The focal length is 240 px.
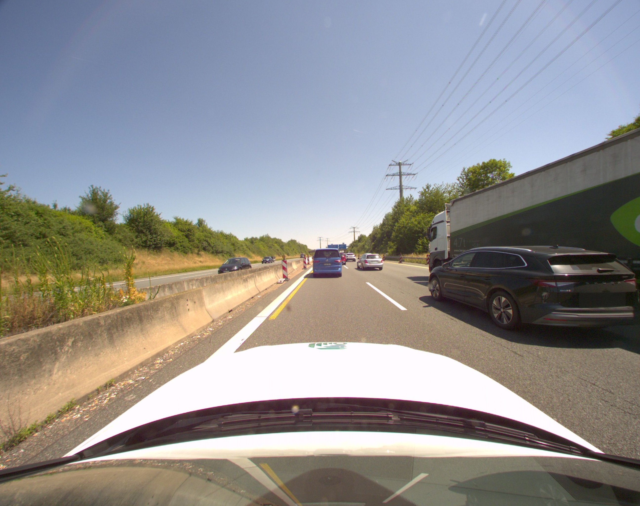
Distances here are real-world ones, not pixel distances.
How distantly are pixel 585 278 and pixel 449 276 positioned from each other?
2.90m

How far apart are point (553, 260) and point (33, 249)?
33897 millimetres

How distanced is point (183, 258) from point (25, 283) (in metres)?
45.8

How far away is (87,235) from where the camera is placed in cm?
2744

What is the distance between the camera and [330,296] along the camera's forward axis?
8.43 meters

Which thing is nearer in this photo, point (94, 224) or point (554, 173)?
point (554, 173)

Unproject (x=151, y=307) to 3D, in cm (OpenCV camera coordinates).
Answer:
(-275, 88, 381)

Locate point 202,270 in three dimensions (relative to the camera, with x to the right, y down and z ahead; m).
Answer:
(-19.69, 2.98, 38.56)

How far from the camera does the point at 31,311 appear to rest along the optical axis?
2.75 m

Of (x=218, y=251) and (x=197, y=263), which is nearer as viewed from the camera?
(x=197, y=263)

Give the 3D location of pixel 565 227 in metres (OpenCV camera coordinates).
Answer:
(6.31, -0.61, 6.26)

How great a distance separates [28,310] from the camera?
109 inches

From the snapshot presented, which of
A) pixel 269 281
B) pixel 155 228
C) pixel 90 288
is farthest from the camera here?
pixel 155 228

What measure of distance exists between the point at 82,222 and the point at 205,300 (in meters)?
34.3

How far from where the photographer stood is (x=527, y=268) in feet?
14.1

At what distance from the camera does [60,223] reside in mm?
25470

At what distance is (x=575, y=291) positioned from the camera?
3693 millimetres

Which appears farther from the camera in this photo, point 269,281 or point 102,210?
point 102,210

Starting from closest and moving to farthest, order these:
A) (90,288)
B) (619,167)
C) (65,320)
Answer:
(65,320) < (90,288) < (619,167)

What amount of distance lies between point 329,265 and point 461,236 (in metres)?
7.34

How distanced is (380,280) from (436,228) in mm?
4706

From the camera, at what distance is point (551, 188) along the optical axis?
21.8 ft

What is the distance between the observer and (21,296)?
2.85 meters
